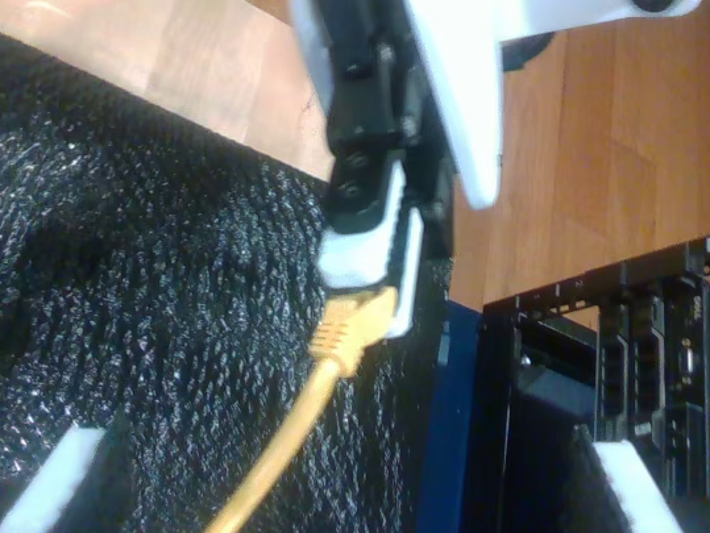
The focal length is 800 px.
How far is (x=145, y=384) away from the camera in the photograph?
48.8 centimetres

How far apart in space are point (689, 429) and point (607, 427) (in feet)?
0.207

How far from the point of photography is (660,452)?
50.2 cm

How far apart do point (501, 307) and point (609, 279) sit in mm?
137

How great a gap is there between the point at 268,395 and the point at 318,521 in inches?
3.54

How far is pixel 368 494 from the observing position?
0.563 meters

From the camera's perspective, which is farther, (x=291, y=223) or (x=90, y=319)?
(x=291, y=223)

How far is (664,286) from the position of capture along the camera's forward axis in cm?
54.0

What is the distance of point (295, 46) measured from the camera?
2.415ft

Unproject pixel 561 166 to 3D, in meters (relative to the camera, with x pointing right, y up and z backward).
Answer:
(0.546, 0.265, -2.121)

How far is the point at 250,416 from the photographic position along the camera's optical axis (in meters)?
0.523

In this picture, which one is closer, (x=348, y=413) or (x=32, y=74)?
(x=32, y=74)

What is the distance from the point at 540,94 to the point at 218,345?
1.792 meters

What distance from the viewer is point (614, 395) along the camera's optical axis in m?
0.549

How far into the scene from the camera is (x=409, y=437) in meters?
0.593

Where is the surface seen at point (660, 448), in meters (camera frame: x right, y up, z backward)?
(0.189, -0.112, -0.503)

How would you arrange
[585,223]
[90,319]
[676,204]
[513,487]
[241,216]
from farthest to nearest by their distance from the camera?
[676,204]
[585,223]
[513,487]
[241,216]
[90,319]
